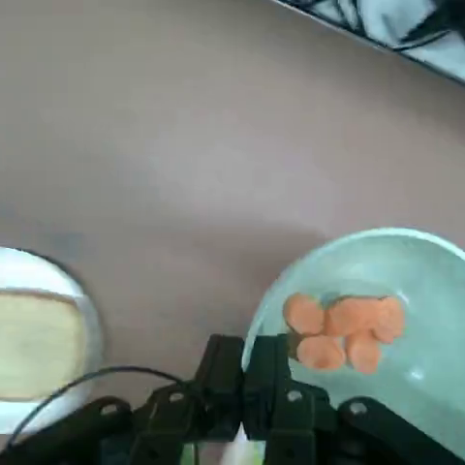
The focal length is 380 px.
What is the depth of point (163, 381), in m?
0.384
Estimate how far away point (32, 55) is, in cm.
36.6
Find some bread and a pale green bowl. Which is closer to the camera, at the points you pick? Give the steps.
Bread: pixel (22, 338), depth ≈ 36.3 cm
Pale green bowl: pixel (445, 375), depth ≈ 16.5 cm
Comparison: 16.5 < 36.3
Answer: pale green bowl
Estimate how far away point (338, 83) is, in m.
0.371
